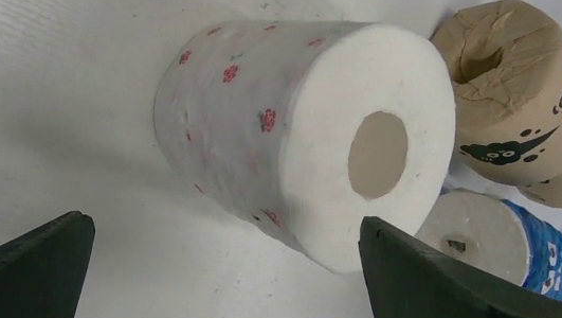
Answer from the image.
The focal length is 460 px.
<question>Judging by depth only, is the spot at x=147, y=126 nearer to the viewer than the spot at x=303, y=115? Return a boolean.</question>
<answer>false</answer>
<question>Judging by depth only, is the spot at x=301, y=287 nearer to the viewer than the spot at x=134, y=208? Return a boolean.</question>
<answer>false</answer>
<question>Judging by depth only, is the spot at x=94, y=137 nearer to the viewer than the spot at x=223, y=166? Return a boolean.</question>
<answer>false</answer>
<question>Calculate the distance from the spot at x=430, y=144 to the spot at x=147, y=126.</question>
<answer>~14.9 cm</answer>
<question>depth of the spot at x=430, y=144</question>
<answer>It's 22.2 cm away.</answer>
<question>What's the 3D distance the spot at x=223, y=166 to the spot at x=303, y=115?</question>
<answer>About 5.2 cm, straight-line.</answer>
